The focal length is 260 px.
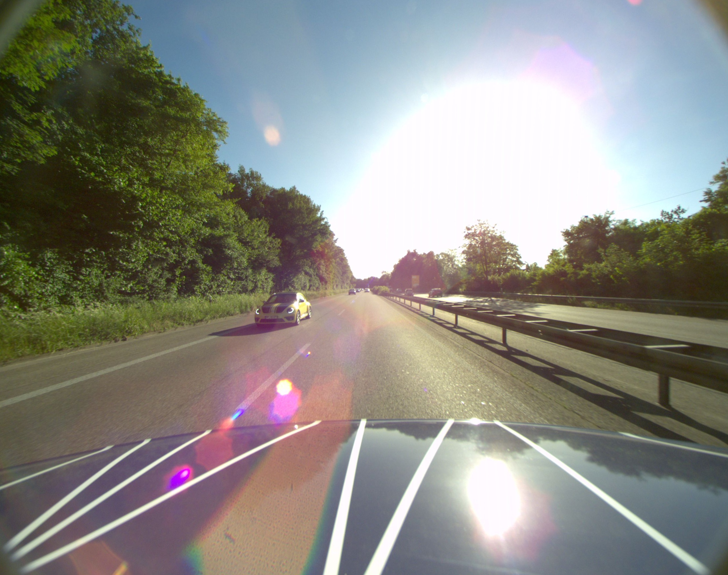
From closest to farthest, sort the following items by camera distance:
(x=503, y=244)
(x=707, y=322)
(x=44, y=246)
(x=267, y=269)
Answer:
(x=44, y=246), (x=707, y=322), (x=267, y=269), (x=503, y=244)

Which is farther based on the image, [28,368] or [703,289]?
[703,289]

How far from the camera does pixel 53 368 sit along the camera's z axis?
6.14 m

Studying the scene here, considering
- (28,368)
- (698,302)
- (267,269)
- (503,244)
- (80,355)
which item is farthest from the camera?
(503,244)

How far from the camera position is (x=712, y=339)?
8430mm

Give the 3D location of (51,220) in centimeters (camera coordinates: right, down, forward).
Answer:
(-1419, -303, 1178)

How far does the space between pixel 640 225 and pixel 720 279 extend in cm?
3173

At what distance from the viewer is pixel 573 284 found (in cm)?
2398

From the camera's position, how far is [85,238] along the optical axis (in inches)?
507

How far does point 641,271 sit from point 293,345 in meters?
23.6

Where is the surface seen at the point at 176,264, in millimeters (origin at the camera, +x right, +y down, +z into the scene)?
(-12198, -1494, 16825)

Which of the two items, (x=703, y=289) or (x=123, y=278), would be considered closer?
(x=123, y=278)

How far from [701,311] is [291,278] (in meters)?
38.8

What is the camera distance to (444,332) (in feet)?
30.5

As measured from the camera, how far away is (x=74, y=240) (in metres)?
10.7

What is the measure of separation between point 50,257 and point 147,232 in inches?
139

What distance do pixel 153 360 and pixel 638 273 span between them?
27158mm

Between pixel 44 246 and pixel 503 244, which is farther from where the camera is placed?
pixel 503 244

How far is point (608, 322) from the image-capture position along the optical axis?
1242 centimetres

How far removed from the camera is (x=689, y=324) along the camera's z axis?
438 inches

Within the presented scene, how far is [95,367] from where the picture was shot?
6058mm

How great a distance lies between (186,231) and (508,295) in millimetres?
33858

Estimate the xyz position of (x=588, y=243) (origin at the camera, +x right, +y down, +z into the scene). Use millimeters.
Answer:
(31680, -6159, 36629)
